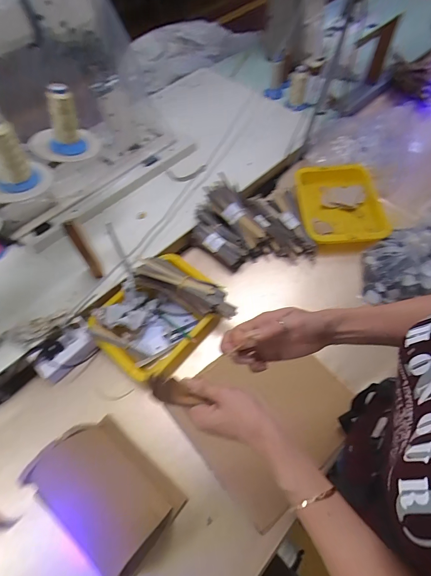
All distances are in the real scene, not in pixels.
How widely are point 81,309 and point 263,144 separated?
69.8 centimetres

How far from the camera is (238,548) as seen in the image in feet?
1.67

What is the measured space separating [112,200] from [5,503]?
2.212ft

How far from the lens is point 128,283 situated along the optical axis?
69.1cm

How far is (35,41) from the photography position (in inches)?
27.73

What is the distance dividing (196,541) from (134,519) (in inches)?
4.90

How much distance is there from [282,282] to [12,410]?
0.61m

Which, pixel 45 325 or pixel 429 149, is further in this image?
pixel 429 149

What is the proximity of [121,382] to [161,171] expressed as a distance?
583mm

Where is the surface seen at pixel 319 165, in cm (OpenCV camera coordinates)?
(28.6, -33.5, 88.0)

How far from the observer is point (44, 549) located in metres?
0.52

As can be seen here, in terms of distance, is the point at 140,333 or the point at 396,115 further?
the point at 396,115

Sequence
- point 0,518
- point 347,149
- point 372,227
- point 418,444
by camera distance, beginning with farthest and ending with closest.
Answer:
point 347,149 → point 372,227 → point 0,518 → point 418,444

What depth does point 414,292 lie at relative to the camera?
675 millimetres

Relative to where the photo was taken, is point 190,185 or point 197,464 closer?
point 197,464

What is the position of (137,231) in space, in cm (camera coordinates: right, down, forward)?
(-20.4, -14.8, 83.9)

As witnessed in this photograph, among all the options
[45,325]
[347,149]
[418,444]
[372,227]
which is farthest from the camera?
[347,149]

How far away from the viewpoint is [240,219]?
0.78 meters

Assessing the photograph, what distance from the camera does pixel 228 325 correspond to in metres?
0.70

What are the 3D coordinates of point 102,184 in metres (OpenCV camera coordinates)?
(-0.300, -0.272, 0.847)

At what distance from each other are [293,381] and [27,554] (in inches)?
20.93

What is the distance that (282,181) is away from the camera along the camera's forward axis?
2.898 ft

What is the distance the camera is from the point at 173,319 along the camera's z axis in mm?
698
